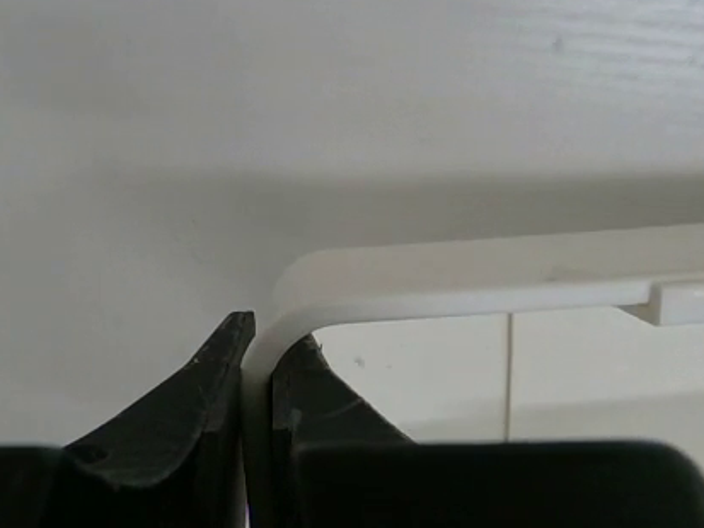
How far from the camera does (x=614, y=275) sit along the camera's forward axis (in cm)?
12.4

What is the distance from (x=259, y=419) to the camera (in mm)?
110

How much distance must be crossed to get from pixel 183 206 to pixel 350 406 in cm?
13.8

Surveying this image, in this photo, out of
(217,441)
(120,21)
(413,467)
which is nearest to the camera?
(413,467)

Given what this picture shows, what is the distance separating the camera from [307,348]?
0.381ft

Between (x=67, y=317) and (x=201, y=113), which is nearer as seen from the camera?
(x=201, y=113)

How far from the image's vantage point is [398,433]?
8.2 cm

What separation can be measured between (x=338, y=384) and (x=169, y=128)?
0.434 ft

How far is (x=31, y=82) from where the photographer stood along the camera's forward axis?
0.20m

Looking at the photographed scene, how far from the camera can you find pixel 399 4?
190 mm

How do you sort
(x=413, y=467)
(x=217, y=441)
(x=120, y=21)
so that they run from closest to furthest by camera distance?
(x=413, y=467) < (x=217, y=441) < (x=120, y=21)

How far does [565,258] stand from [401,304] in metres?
0.04

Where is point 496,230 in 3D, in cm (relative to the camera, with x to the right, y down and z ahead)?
(4.4, -1.0, 21.2)

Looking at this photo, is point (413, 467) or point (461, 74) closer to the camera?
point (413, 467)

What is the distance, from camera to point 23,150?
0.21 m

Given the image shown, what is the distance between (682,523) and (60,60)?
0.21m

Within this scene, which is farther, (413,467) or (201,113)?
(201,113)

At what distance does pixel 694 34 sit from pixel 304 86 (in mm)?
109

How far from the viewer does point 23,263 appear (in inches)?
8.71

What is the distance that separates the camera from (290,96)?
0.654 feet

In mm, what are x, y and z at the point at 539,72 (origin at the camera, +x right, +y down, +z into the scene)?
(53, -55, 195)

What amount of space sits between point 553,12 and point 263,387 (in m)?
0.14

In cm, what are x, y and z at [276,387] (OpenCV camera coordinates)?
(-1.1, 1.9, 10.0)
